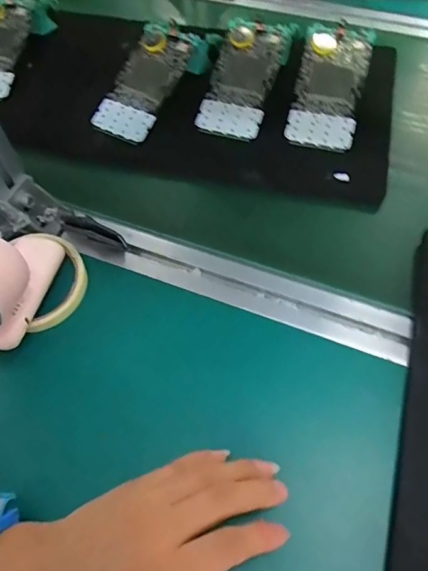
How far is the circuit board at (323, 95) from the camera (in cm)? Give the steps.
Edge pixels: (341, 23), (312, 148)
Real size ≈ 13.3 cm
Apparent size = √((341 - 312)² + (148 - 23)²) = 128 px
Focal length ≈ 430 px
Distance = focal length · real size / apparent size = 430 · 13.3 / 128 = 44.7 cm
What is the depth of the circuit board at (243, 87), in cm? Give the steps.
Edge pixels: (264, 24), (223, 136)
Real size ≈ 12.8 cm
Apparent size = √((264 - 223)² + (136 - 24)²) = 119 px
Distance = focal length · real size / apparent size = 430 · 12.8 / 119 = 46.3 cm
